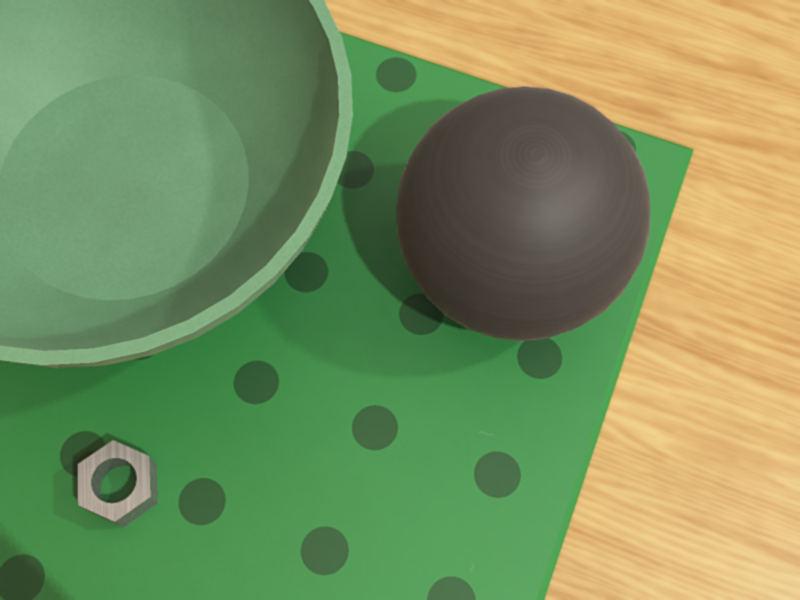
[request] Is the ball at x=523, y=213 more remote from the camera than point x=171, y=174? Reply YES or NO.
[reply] NO
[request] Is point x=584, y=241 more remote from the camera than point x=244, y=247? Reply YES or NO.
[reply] NO
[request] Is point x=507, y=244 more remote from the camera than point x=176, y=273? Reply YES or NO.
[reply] NO
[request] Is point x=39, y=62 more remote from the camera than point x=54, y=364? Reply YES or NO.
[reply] YES
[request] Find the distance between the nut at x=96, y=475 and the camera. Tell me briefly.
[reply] That's 245 mm.
